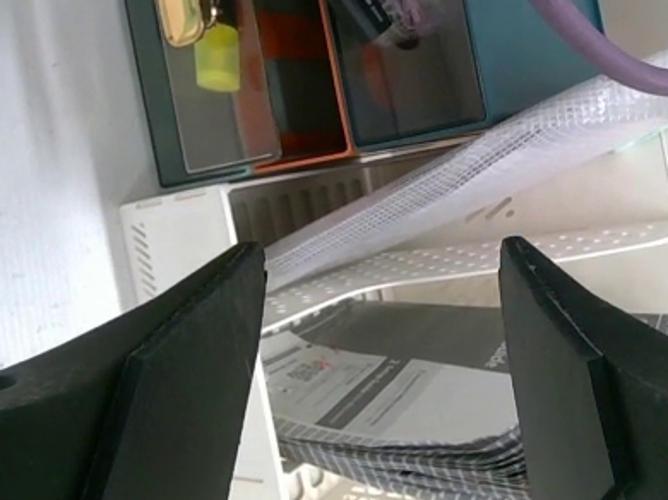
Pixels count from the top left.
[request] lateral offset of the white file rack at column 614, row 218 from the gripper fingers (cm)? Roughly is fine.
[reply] 16 cm right
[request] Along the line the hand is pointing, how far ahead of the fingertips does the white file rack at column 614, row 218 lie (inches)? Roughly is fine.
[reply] 8 in
